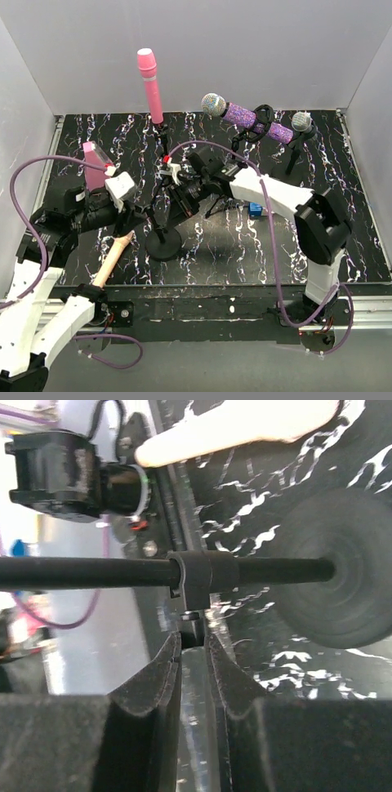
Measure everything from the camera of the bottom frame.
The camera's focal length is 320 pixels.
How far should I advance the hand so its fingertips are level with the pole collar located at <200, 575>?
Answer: around 0.020 meters
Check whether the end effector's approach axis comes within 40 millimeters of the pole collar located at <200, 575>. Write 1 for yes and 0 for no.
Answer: 1
